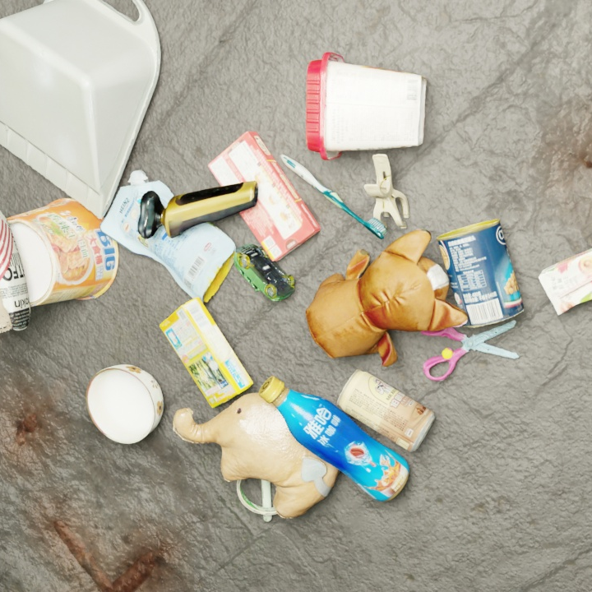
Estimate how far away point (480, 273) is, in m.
0.83
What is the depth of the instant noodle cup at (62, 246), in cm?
104.4
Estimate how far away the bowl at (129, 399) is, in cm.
108.5
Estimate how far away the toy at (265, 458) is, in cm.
99.7
